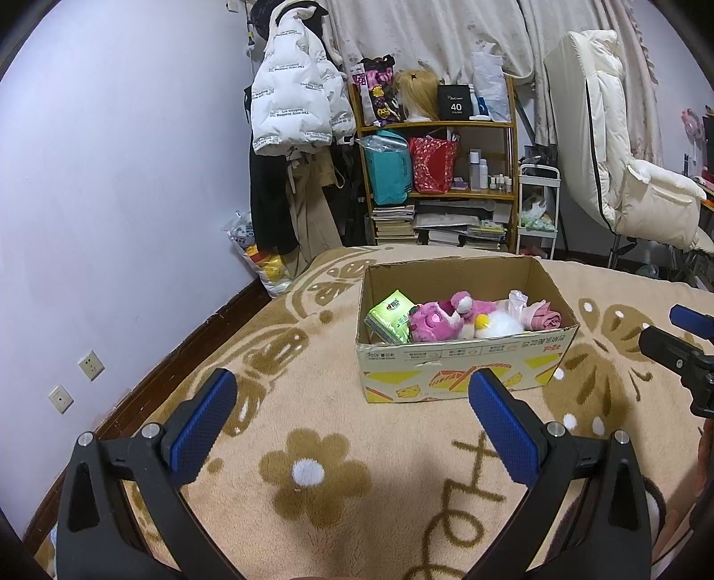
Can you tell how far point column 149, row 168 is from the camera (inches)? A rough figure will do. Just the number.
31
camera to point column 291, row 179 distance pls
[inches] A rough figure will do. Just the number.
43
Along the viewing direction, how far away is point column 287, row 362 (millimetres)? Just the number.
395
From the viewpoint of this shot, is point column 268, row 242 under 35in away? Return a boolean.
False
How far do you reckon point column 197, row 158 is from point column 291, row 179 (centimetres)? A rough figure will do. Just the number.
46
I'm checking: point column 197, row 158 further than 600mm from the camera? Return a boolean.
True
